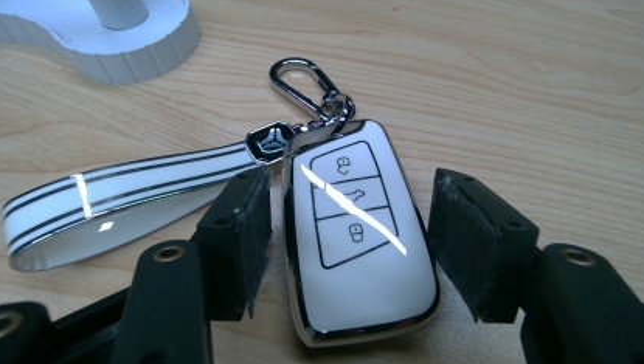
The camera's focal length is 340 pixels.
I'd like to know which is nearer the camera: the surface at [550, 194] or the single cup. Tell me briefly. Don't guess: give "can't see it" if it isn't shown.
can't see it
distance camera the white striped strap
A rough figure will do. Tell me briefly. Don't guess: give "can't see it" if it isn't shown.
9 cm from the camera.
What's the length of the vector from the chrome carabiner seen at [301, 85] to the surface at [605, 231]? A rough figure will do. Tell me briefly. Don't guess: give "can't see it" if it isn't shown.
It comes to 13 cm.
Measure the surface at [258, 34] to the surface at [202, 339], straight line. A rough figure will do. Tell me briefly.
That's roughly 15 cm.
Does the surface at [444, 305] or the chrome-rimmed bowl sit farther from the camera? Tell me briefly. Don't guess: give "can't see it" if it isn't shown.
can't see it
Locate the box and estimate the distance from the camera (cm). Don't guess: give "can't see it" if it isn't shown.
can't see it
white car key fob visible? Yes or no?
yes
